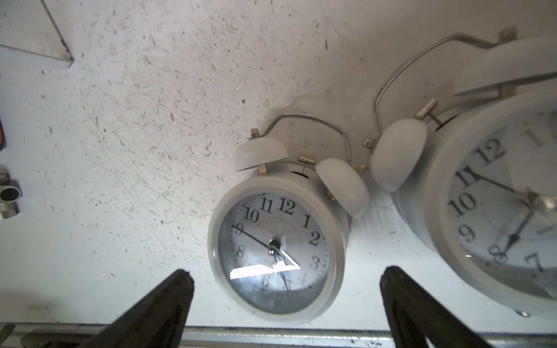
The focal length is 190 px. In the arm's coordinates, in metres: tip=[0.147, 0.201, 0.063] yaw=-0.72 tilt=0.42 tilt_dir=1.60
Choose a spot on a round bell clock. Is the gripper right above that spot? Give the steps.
Round bell clock: at (277, 242)
Where the gripper would land: (295, 254)
Error right in the picture ≈ -0.011 m
Error up in the picture ≈ 0.006 m
Picture right, in the arm's axes = (cos(yaw), sin(yaw)) = (cos(-0.72), sin(-0.72)) = (0.752, -0.659)
Picture up, in the arm's axes = (-sin(yaw), cos(yaw)) = (0.659, 0.752)
Move = error right × picture right + error up × picture up = -0.011 × (0.752, -0.659) + 0.006 × (0.659, 0.752) = (-0.004, 0.012) m
Target = tip + move = (0.147, 0.201) + (-0.004, 0.012) = (0.143, 0.213) m
Length of the move = √((-0.004)² + 0.012²) = 0.013 m
Lined up (within 0.02 m)? 0.013 < 0.02, so yes
